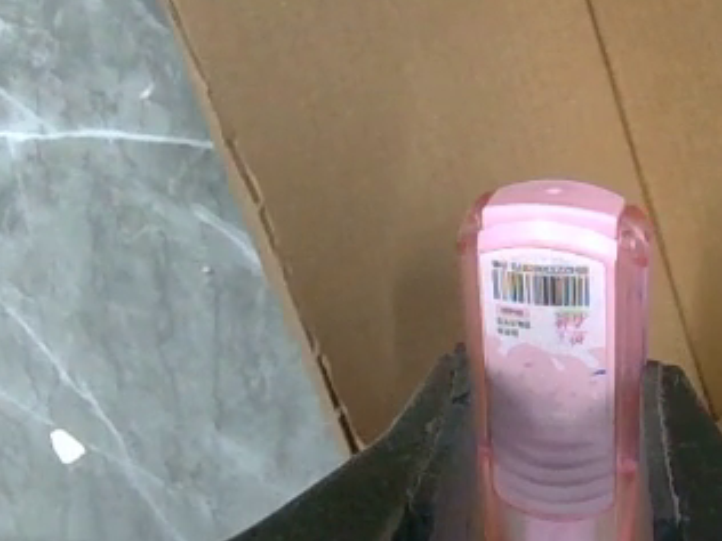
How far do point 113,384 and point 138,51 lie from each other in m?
0.089

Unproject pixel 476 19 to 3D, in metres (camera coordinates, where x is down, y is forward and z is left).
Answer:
(-0.056, 0.222, -0.026)

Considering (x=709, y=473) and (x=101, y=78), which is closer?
(x=709, y=473)

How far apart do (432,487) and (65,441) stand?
0.716 ft

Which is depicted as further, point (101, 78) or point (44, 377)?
point (44, 377)

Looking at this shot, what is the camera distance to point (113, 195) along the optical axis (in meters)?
0.270

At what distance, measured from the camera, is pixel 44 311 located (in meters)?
0.286

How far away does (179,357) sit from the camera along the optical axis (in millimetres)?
278

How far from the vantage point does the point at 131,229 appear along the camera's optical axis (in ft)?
0.890

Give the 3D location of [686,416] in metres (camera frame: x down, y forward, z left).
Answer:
(0.017, 0.110, -0.037)

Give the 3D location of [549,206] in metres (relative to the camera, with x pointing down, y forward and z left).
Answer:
(-0.008, 0.127, -0.024)

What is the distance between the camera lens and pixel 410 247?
0.747ft

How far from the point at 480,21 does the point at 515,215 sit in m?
0.106

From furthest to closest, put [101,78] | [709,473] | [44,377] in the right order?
[44,377] > [101,78] > [709,473]

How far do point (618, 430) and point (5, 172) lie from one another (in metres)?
0.193

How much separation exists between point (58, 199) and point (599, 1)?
14.6 centimetres

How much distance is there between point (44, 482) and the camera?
303mm

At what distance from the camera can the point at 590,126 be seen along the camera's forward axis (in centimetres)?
22.5

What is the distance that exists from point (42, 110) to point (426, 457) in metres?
0.193

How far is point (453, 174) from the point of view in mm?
227

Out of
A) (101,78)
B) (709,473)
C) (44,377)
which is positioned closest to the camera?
(709,473)

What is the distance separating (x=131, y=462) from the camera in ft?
0.959
